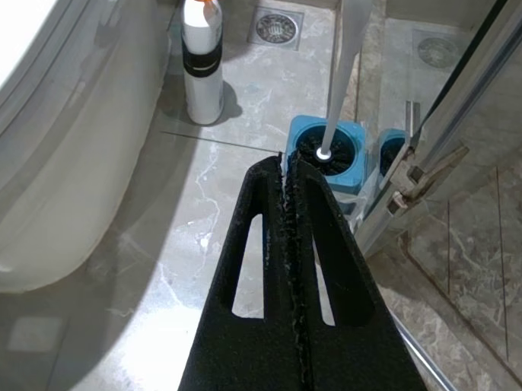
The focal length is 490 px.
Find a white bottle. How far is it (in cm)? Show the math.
Pixel: (202, 9)
Edge pixels: (183, 50), (221, 50)
Apparent span = 221 − 183 = 38 px
Actual span ≈ 5.2 cm
Depth = focal length × actual span ÷ apparent span = 490 × 5.2 ÷ 38 = 67.1 cm
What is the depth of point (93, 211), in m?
0.685
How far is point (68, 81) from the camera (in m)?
0.432
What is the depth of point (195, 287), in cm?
70.0
